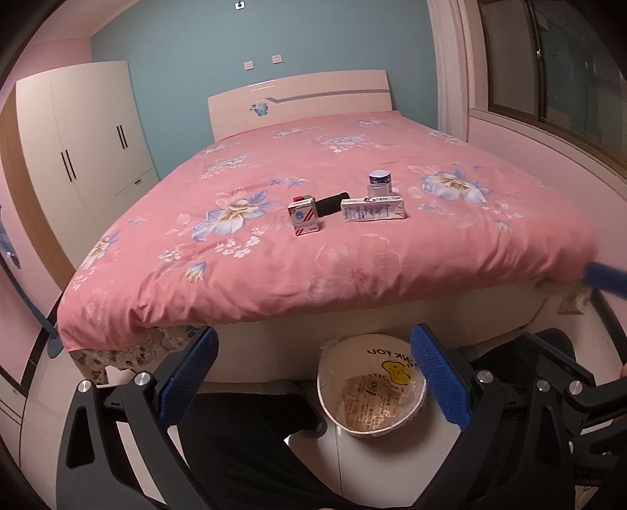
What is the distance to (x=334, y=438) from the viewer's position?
58.5 centimetres

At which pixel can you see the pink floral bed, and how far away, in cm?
[353, 251], 37.6 cm

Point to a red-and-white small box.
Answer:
(304, 219)

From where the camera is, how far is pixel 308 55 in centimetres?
163.3

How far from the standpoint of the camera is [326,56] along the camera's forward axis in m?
1.639

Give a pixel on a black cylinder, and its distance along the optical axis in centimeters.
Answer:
(332, 203), 50.2 centimeters

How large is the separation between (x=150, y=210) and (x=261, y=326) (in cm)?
68.7

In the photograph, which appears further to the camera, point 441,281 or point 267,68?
point 267,68

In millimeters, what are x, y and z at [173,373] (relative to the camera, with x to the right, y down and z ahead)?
(-53, 42, 70)

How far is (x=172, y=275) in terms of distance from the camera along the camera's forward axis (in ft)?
1.326

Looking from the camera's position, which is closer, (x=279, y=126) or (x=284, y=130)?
(x=284, y=130)

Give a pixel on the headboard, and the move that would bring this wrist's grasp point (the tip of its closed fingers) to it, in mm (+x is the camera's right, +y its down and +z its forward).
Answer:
[302, 102], offset (-130, -1529, 1780)

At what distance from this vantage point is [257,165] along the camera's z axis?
0.935 m

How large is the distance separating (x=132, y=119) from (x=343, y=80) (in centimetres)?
223.0

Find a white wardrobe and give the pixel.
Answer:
[86,149]

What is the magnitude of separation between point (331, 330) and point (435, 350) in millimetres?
469

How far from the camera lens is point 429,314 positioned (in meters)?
0.535

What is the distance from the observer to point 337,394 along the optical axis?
61.9 cm

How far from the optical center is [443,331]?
1.978 feet

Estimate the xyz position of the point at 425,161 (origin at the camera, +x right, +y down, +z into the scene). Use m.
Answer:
(0.382, -0.347, 0.725)

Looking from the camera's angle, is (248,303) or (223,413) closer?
(223,413)

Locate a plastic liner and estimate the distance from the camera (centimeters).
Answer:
[371, 387], 67.6 centimeters

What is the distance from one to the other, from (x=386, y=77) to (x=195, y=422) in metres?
2.651
